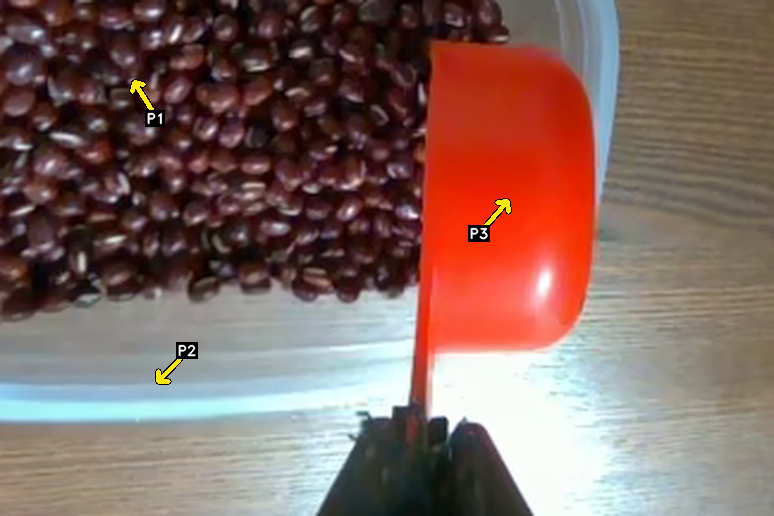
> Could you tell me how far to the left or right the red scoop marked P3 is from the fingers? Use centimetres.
right by 1
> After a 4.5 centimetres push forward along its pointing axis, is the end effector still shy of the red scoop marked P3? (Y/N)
N
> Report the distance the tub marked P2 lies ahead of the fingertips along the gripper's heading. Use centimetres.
6
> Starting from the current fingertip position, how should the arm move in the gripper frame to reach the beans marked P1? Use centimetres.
left by 7; up by 2; forward by 9
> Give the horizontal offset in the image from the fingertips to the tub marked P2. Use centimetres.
left by 6
